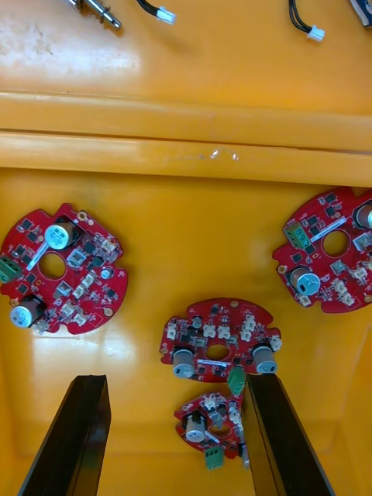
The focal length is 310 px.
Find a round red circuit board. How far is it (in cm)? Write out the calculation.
Position in the image: (240, 328)
Endpoints: (162, 339), (280, 339)
Size in pixels = 280 − 162 = 118 px
Physical size ≈ 9.0 cm
Distance = focal length × physical size / size in pixels = 310 × 9.0 / 118 = 23.6 cm
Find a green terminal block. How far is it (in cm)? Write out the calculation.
Position in the image: (213, 457)
Endpoints: (204, 458), (223, 458)
Size in pixels = 223 − 204 = 19 px
Physical size ≈ 1.7 cm
Distance = focal length × physical size / size in pixels = 310 × 1.7 / 19 = 27.7 cm
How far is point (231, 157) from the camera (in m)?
0.137
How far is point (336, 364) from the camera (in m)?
0.262
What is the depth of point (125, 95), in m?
0.184
